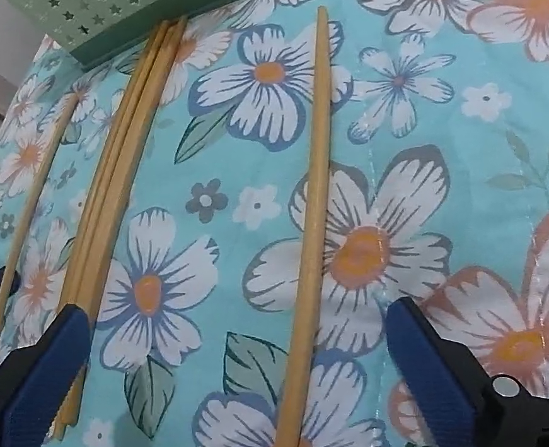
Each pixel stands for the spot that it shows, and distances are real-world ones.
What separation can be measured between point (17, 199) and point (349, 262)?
23.0cm

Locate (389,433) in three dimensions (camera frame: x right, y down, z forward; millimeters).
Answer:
(32, 57, 92)

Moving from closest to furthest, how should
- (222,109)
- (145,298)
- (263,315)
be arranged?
(263,315) → (145,298) → (222,109)

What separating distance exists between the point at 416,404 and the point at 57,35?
0.313 metres

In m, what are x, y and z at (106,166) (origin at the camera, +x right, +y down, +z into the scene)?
(-0.087, -0.029, 0.186)

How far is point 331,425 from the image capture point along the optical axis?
10.0cm

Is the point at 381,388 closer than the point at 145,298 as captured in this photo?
Yes

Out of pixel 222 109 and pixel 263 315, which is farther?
pixel 222 109

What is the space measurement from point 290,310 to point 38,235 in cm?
16.4

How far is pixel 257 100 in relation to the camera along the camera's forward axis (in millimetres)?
159

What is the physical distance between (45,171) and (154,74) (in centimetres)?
9.9

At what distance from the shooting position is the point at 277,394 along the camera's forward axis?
0.362 feet

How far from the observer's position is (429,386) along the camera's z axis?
0.080 metres

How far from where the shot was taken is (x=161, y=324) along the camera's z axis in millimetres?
137

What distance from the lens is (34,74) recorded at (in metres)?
0.289

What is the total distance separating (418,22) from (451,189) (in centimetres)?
7.8

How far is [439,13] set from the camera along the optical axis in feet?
0.441

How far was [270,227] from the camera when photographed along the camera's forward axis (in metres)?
0.134

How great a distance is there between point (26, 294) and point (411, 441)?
0.658 ft

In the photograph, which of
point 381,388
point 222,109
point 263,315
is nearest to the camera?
point 381,388

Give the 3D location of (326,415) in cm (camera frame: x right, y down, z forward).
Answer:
(1.6, 5.5, 10.1)

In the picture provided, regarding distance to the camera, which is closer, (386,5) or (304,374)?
(304,374)

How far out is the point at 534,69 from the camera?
10.8 centimetres
